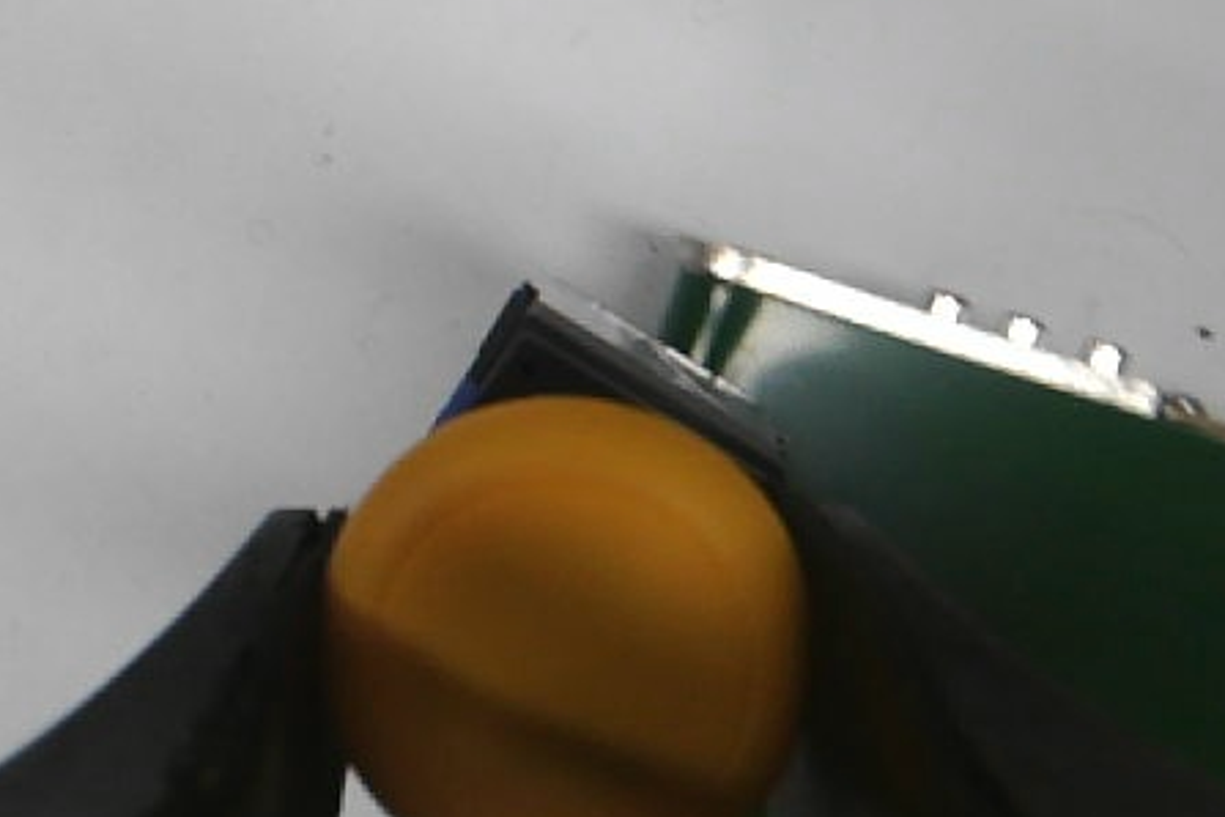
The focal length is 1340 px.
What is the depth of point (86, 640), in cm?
28.6
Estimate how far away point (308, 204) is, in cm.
28.4
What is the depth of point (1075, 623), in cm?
22.2
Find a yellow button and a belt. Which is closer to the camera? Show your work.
Yellow button: pixel (571, 599), depth: about 10.7 cm
Belt: pixel (1097, 571), depth: about 22.1 cm
Compare the depths: 10.7 < 22.1
Answer: yellow button
